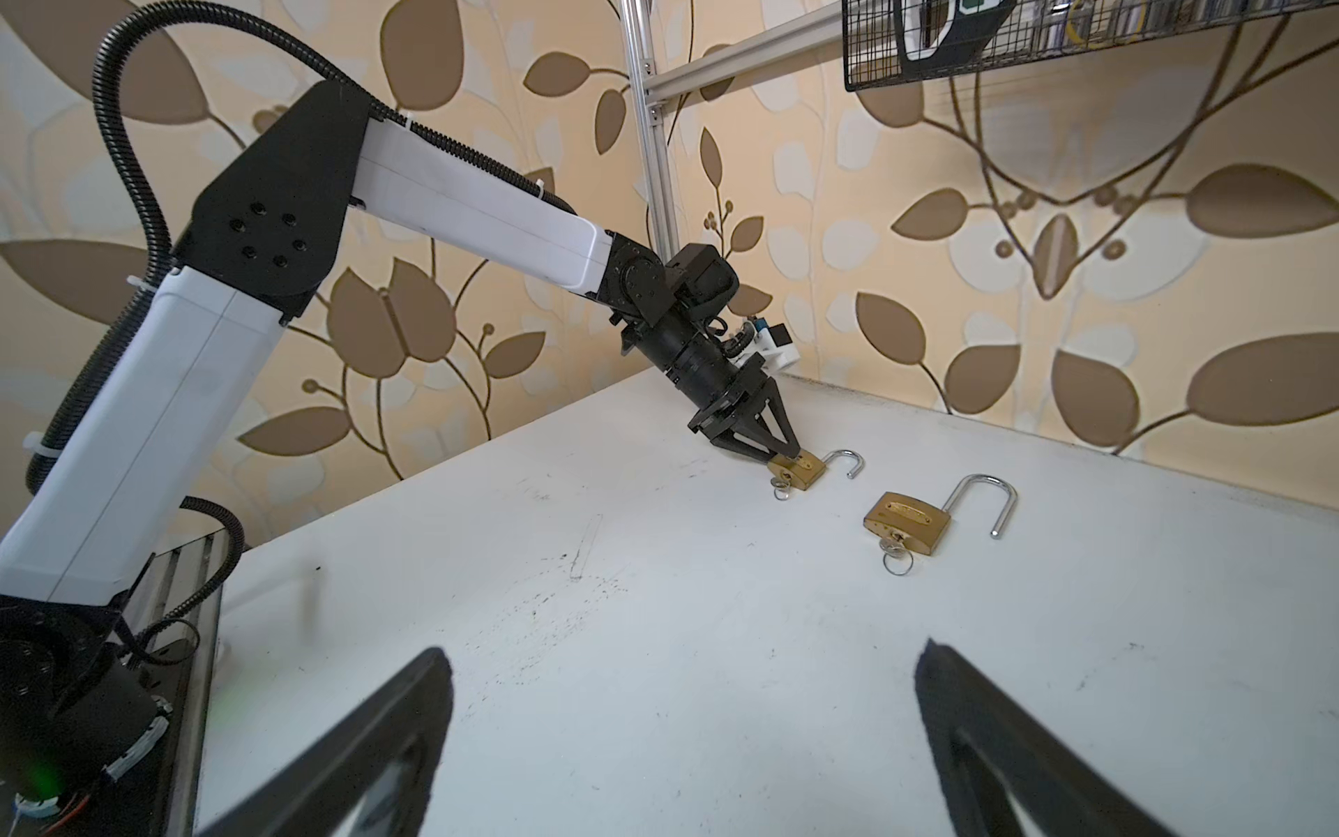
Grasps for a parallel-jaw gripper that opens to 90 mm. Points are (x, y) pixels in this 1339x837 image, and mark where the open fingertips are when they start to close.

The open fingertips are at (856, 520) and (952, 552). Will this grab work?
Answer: Yes

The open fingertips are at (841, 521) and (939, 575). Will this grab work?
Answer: No

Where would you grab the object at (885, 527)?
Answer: [[859, 515], [953, 551]]

